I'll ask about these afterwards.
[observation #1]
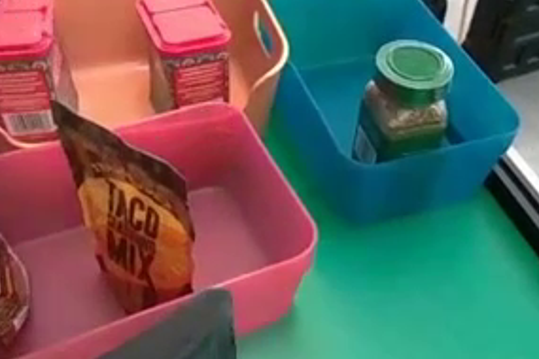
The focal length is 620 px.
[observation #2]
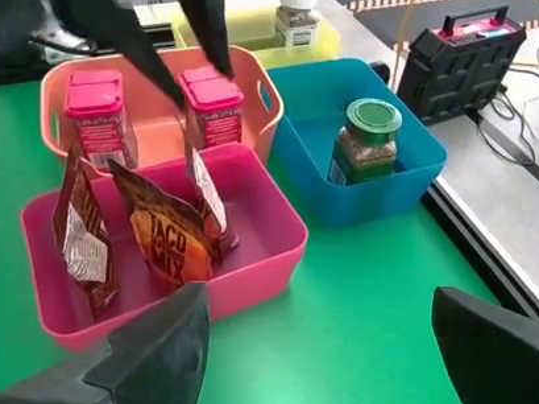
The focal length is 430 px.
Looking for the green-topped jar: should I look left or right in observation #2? right
